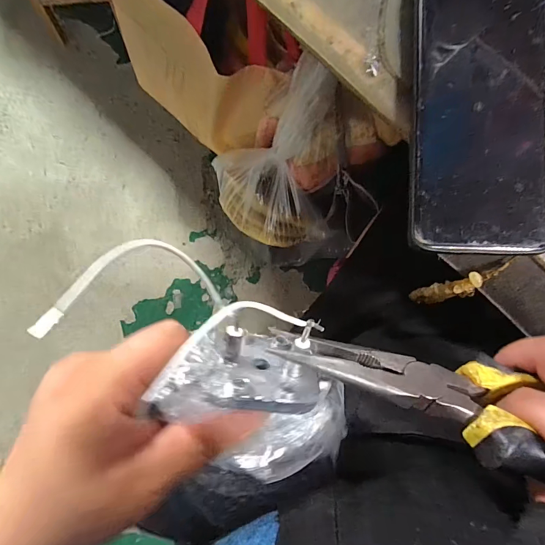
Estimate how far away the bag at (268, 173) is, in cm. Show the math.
Edges: (304, 51), (275, 247)
Actual size ~ 25.5 cm
Size in pixels = sqrt((304 - 275)**2 + (247 - 51)**2) = 198 px
Focal length ~ 350 px
Depth = focal length * actual size / size in pixels = 350 * 25.5 / 198 = 45.1 cm
